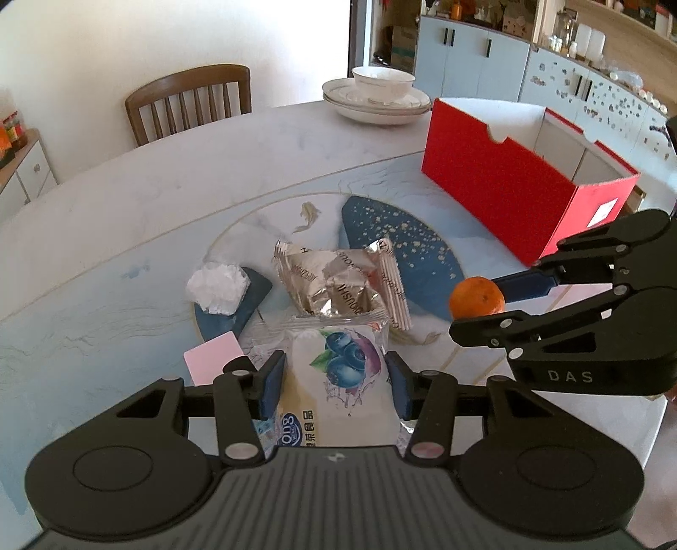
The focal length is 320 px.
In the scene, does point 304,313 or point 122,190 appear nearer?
point 304,313

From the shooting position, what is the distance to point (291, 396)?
0.126 metres

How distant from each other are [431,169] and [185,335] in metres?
0.349

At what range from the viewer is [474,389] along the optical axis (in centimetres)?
9.3

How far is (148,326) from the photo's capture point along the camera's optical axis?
0.780ft

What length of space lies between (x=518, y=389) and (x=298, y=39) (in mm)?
1364

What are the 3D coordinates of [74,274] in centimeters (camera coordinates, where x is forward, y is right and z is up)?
(27.3, -29.9, 0.9)

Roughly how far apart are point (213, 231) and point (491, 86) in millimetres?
2246

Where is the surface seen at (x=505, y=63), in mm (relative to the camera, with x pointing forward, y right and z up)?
(1497, 1123, 1447)

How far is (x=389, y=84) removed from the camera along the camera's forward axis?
0.450 m

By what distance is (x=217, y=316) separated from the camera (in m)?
0.248

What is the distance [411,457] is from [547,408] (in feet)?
0.143

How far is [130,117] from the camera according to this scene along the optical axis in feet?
2.652

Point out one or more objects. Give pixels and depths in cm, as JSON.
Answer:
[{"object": "wooden chair", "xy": [185, 78], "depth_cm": 83.1}, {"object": "bowl", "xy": [379, 100], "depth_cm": 49.4}, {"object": "white blueberry snack packet", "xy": [339, 381], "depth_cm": 13.0}, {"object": "white crumpled tissue", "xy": [218, 287], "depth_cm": 23.0}, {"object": "crumpled silver snack bag", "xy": [339, 288], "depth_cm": 21.3}, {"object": "open red box", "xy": [499, 186], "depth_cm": 29.5}]

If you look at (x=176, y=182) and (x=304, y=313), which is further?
(x=176, y=182)

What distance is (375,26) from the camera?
2.287m

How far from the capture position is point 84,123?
2.467 ft

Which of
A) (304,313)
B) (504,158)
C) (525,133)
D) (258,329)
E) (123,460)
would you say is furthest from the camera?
(525,133)
